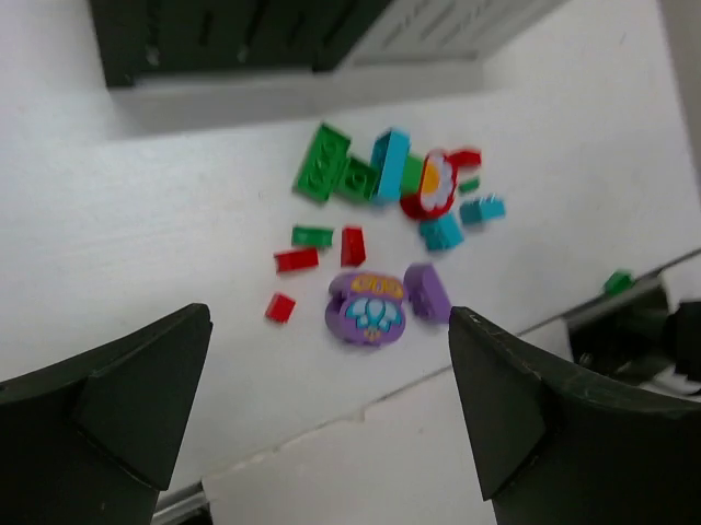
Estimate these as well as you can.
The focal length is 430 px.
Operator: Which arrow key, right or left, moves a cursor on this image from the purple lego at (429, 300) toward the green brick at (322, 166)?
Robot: left
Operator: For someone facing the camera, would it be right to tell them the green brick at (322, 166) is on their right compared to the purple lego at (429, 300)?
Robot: yes
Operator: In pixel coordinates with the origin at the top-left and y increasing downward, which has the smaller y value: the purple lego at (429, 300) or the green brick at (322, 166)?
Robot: the green brick
